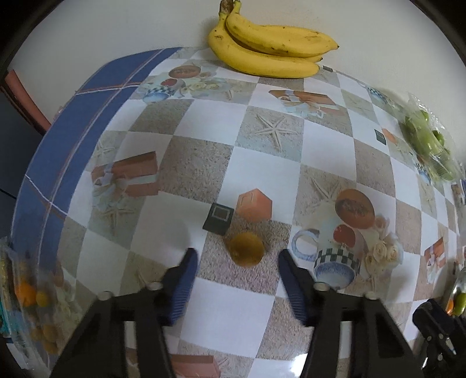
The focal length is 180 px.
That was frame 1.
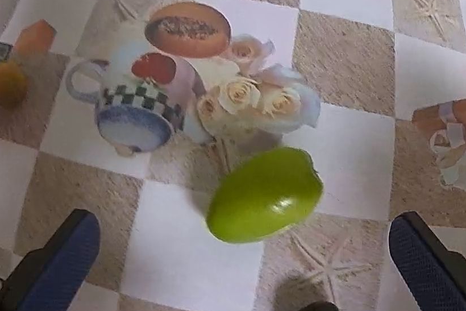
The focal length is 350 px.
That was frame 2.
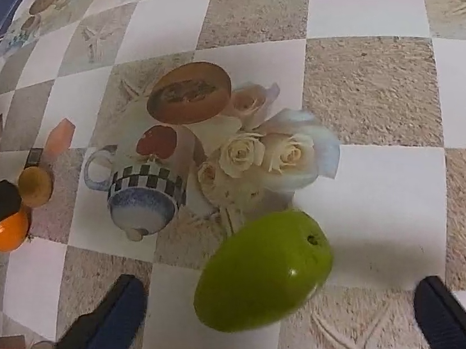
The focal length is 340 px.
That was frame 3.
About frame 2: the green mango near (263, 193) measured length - 5.4 cm
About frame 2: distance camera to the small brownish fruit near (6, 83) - 17.1 cm
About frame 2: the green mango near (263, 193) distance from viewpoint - 14.5 cm
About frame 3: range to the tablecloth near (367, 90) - 15.7 cm
